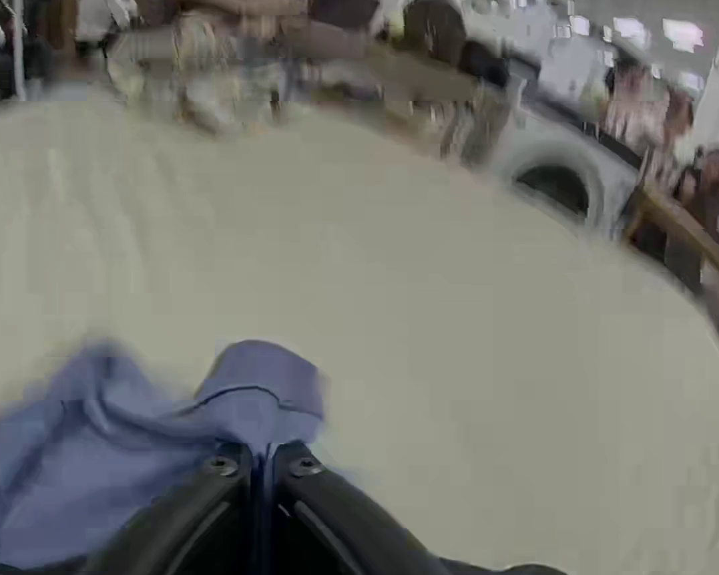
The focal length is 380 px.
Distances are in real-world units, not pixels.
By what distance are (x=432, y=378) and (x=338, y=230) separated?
9.16 inches

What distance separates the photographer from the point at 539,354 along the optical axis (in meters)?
0.48

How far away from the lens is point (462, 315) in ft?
1.56

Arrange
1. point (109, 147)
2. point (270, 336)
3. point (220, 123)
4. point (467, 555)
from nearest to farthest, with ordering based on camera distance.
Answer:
point (467, 555), point (270, 336), point (109, 147), point (220, 123)

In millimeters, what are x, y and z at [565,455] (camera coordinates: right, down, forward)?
(237, 181, 367)

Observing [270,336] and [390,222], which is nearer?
[270,336]

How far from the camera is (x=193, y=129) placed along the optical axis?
58.1 cm

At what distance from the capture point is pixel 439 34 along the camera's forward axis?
1.15 m

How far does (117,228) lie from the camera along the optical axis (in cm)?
33.7

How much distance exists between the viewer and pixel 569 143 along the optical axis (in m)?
1.20

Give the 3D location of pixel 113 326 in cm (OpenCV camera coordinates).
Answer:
(-19.5, 3.4, 25.8)

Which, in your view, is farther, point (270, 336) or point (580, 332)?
point (580, 332)

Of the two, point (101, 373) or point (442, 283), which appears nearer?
point (101, 373)

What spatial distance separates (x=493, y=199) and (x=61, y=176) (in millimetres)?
925

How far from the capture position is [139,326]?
27.1cm

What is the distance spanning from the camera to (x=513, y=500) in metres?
0.30

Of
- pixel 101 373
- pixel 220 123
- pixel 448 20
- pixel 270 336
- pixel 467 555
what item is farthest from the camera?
pixel 448 20

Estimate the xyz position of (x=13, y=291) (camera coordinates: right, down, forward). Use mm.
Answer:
(-290, 7, 228)

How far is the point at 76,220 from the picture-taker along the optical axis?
0.32 m

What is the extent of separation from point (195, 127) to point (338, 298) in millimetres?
430

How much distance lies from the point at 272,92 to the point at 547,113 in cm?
98.8

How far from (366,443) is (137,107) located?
0.70m

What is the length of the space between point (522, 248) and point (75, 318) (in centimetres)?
76.6
